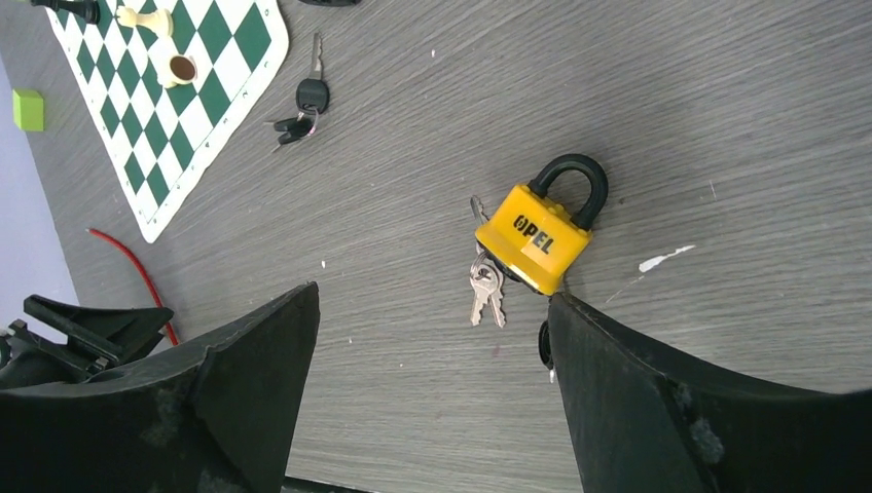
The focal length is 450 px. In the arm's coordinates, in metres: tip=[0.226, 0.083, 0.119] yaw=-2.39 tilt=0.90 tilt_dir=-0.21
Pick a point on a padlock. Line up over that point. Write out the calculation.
Padlock: pixel (534, 236)
Spot straight below the gripper: (529, 258)
Offset right in the picture ≈ 0.001 m
Offset up in the picture ≈ 0.011 m
Picture right, in the arm's axes = (cos(yaw), sin(yaw)) = (cos(-2.39), sin(-2.39)) = (-0.731, -0.683)
Picture up, in the arm's axes = (-sin(yaw), cos(yaw)) = (0.683, -0.731)
Move = offset right · picture right + offset up · picture up = 0.001 · (-0.731, -0.683) + 0.011 · (0.683, -0.731) = (0.007, -0.009) m
Target = tip + move = (0.226, 0.083) + (0.007, -0.009) = (0.233, 0.074) m
Distance to move = √(0.007² + (-0.009)²) = 0.011 m
Lined up already (within 0.02 m)? 0.011 < 0.02, so yes
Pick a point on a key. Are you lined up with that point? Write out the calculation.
Key: pixel (313, 92)
Spot straight below the gripper: (529, 258)
Offset right in the picture ≈ -0.167 m
Offset up in the picture ≈ 0.093 m
Picture right, in the arm's axes = (cos(yaw), sin(yaw)) = (cos(-2.39), sin(-2.39)) = (-0.731, -0.683)
Picture up, in the arm's axes = (-sin(yaw), cos(yaw)) = (0.683, -0.731)
Move = offset right · picture right + offset up · picture up = -0.167 · (-0.731, -0.683) + 0.093 · (0.683, -0.731) = (0.186, 0.046) m
Target = tip + move = (0.226, 0.083) + (0.186, 0.046) = (0.412, 0.129) m
Distance to move = √(0.186² + 0.046²) = 0.192 m
Lined up (within 0.02 m)? 0.192 ≥ 0.02, so no
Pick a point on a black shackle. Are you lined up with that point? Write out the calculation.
Black shackle: pixel (571, 161)
Spot straight below the gripper: (529, 258)
Offset right in the picture ≈ 0.013 m
Offset up in the picture ≈ 0.046 m
Picture right, in the arm's axes = (cos(yaw), sin(yaw)) = (cos(-2.39), sin(-2.39)) = (-0.731, -0.683)
Picture up, in the arm's axes = (-sin(yaw), cos(yaw)) = (0.683, -0.731)
Move = offset right · picture right + offset up · picture up = 0.013 · (-0.731, -0.683) + 0.046 · (0.683, -0.731) = (0.022, -0.043) m
Target = tip + move = (0.226, 0.083) + (0.022, -0.043) = (0.248, 0.040) m
Distance to move = √(0.022² + (-0.043)²) = 0.048 m
Lined up (within 0.02 m)? 0.048 ≥ 0.02, so no
